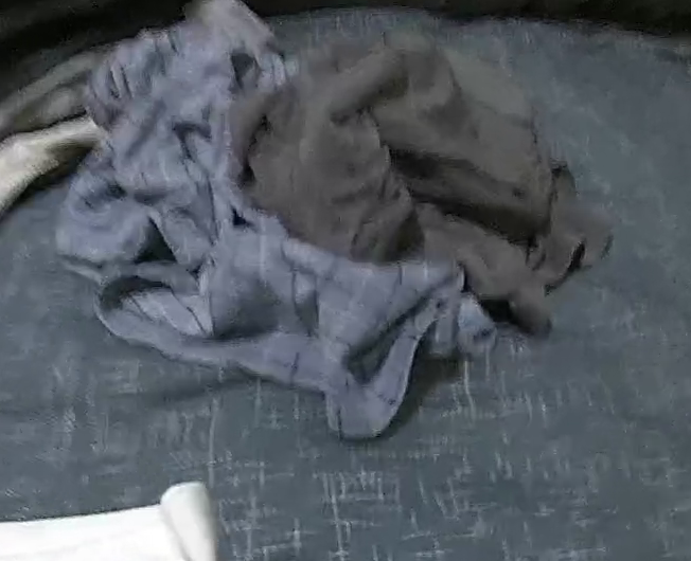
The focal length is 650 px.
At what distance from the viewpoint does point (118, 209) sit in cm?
26.6

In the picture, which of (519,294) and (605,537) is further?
(519,294)

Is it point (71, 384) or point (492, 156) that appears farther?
point (492, 156)

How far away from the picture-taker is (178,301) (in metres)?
0.23

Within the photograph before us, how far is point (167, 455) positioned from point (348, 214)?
9.8 cm

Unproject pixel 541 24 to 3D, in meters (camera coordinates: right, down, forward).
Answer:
(0.164, -0.209, 0.479)

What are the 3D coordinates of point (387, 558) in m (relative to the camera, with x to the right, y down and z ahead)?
(0.014, 0.075, 0.167)

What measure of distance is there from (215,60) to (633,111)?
26.4cm

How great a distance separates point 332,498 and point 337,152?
112mm

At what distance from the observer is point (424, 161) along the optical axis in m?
0.23

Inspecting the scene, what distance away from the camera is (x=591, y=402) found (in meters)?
0.21

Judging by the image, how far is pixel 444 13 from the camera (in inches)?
18.92

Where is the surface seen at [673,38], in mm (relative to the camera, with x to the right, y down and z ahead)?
(287, -216, 477)

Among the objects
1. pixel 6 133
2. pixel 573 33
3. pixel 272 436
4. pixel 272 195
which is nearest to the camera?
pixel 272 436

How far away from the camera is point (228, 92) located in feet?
0.94

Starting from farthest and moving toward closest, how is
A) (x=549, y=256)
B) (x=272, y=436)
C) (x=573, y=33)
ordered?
(x=573, y=33), (x=549, y=256), (x=272, y=436)

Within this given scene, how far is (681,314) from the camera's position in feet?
0.81

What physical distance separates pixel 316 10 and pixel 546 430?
376 millimetres

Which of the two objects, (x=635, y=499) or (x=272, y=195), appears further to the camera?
(x=272, y=195)

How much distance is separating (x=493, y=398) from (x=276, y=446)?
2.93 inches

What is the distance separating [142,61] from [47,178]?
0.267ft

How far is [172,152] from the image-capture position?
0.873 ft

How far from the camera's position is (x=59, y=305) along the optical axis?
0.806 feet
